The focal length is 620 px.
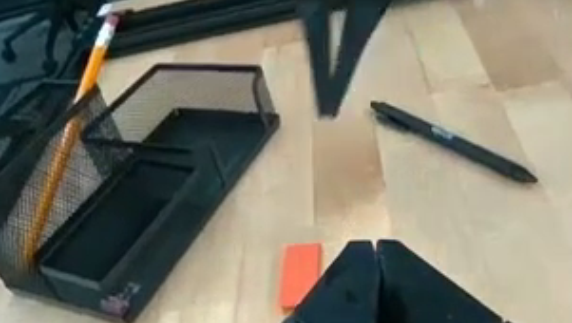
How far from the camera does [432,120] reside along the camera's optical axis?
1.468ft

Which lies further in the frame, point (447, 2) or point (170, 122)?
point (447, 2)

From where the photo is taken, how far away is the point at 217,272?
37.7cm

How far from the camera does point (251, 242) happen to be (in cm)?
39.1

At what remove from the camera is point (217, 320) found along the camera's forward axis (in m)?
0.347

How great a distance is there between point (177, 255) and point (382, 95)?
0.208 meters

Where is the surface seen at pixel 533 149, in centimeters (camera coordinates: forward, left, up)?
(39.7, -16.1, 0.8)

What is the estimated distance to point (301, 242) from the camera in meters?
0.381

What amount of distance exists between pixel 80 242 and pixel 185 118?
158mm

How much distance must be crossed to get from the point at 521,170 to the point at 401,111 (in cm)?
10.7

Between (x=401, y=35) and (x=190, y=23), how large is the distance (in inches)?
9.20

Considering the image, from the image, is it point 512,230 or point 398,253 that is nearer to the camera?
point 398,253

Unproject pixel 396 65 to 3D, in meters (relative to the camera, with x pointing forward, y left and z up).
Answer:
(0.521, -0.094, 0.082)

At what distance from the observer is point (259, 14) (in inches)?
25.43

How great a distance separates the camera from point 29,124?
0.393 meters

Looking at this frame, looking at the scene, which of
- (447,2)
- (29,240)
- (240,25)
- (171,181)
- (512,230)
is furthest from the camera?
(240,25)

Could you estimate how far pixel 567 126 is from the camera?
15.96 inches

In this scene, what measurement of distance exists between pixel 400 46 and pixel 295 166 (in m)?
0.173

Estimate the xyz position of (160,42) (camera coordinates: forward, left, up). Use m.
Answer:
(0.660, 0.134, 0.127)

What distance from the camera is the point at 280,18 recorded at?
0.644m

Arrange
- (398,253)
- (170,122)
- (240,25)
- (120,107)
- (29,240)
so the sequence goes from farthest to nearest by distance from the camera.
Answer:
(240,25)
(170,122)
(120,107)
(29,240)
(398,253)

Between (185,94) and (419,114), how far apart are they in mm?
193

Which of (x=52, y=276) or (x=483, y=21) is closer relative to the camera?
(x=52, y=276)
